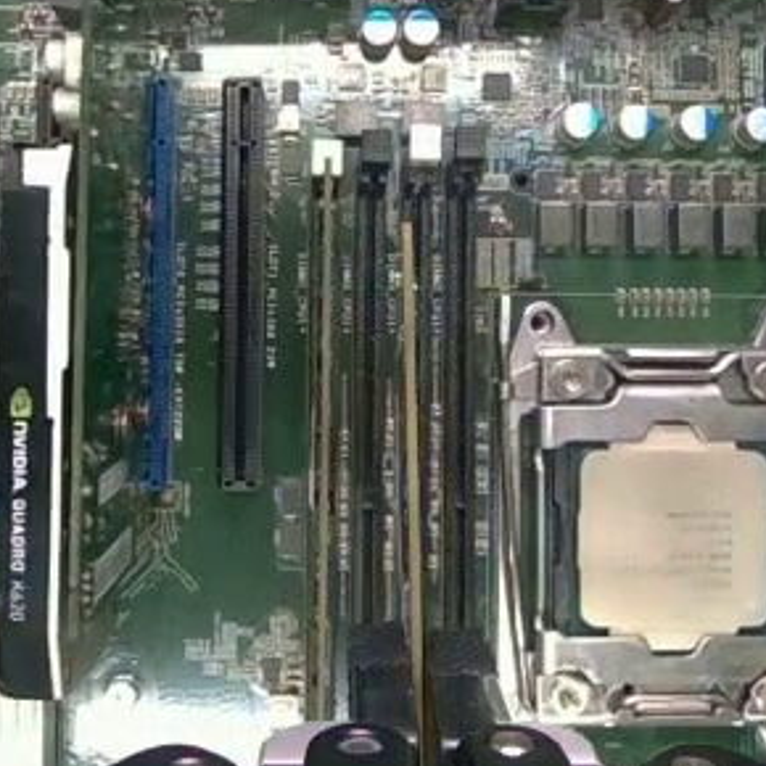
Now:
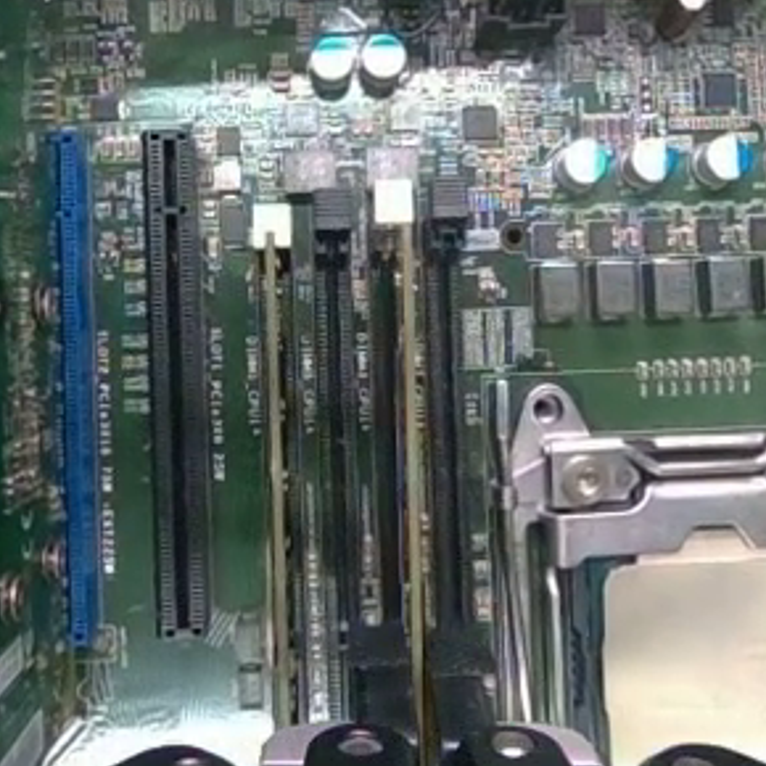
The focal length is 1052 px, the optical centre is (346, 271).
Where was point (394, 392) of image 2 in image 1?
[418, 301]
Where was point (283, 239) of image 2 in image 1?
[337, 168]
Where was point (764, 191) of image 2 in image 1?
[727, 153]
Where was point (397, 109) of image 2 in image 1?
[429, 72]
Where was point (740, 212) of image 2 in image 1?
[707, 170]
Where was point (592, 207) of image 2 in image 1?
[586, 159]
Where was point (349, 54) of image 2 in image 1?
[394, 24]
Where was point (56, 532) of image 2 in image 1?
[145, 392]
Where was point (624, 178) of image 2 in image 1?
[613, 137]
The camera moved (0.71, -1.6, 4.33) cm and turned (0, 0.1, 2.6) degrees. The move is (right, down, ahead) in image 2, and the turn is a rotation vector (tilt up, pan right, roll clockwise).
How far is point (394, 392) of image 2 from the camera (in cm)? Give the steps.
Same point in image 1: (418, 301)
Lens distortion: small
Without the rotation = (418, 301) rotated by (0, -0.1, -2.6) degrees = (417, 298)
Disparity in y = 298 - 392 = -94 px
Pixels from centre = 298 - 271 = 27 px
Depth = (focal length * move down - pixels from centre * move ahead) / disparity = (1052 * (-1.6) - 27 * 4.33) / (-94) = (-1683.2 - 116.91) / (-94) = -1800.11 / (-94) = 19.2 cm
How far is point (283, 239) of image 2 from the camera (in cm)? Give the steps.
Same point in image 1: (337, 168)
Lens distortion: small
Without the rotation = (337, 168) rotated by (0, -0.1, -2.6) degrees = (331, 169)
Disparity in y = 169 - 239 = -70 px
Pixels from centre = 169 - 271 = -102 px
Depth = (focal length * move down - pixels from centre * move ahead) / disparity = (1052 * (-1.6) - (-102) * 4.33) / (-70) = (-1683.2 - (-441.66)) / (-70) = -1241.54 / (-70) = 17.7 cm
